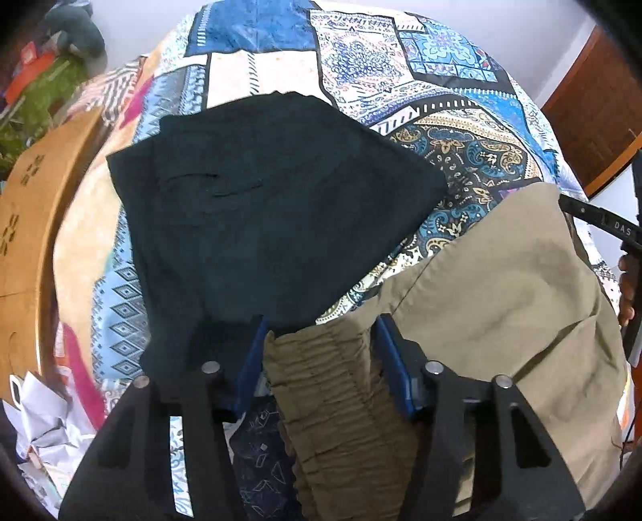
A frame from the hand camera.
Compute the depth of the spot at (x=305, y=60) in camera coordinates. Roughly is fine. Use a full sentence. The camera is separated from the spot at (x=305, y=60) by 276 mm.
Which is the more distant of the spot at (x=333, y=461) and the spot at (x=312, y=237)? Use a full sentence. For the spot at (x=333, y=461) versus the spot at (x=312, y=237), the deeper object is the spot at (x=312, y=237).
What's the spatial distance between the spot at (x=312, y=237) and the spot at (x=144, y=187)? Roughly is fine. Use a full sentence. The real-world distance between the spot at (x=312, y=237) and the spot at (x=144, y=187) is approximately 161 mm.
